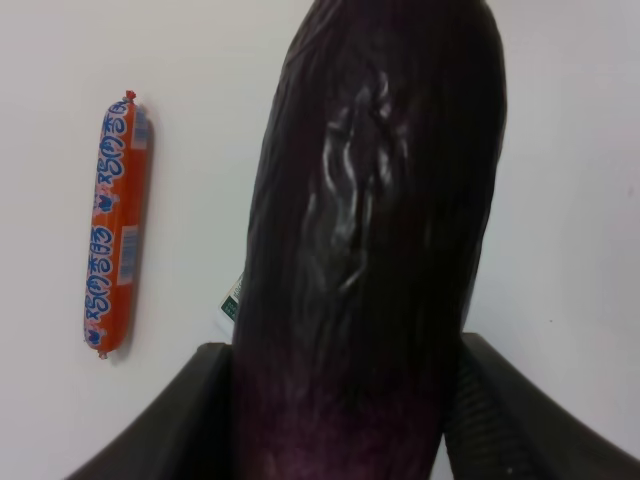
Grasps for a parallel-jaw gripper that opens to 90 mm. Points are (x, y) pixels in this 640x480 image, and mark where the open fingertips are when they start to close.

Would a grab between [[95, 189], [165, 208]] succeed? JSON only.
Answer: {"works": true}

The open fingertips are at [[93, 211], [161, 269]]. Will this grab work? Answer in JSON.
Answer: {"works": true}

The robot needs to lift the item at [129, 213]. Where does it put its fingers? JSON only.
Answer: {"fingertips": [[87, 250], [160, 273]]}

